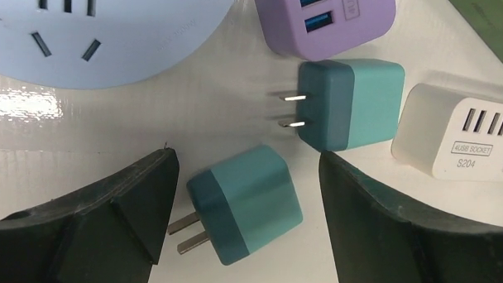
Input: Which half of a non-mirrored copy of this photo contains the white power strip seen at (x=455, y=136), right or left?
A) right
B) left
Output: A) right
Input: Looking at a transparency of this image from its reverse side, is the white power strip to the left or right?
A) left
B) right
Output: A) left
